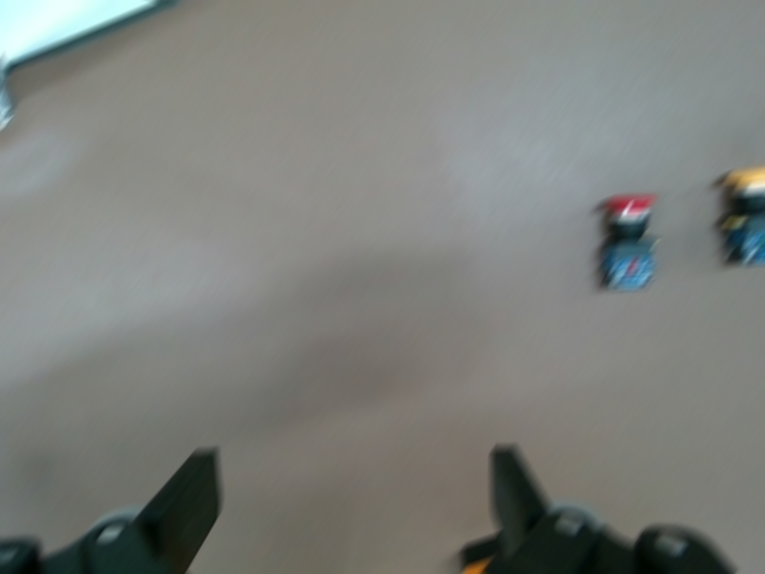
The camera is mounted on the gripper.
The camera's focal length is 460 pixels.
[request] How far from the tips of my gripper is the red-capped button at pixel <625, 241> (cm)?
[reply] 34 centimeters
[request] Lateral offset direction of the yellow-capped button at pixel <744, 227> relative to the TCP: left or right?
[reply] Right
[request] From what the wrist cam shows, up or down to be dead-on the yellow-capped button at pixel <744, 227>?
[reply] Up
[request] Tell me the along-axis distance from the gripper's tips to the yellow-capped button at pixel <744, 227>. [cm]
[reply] 23 centimeters
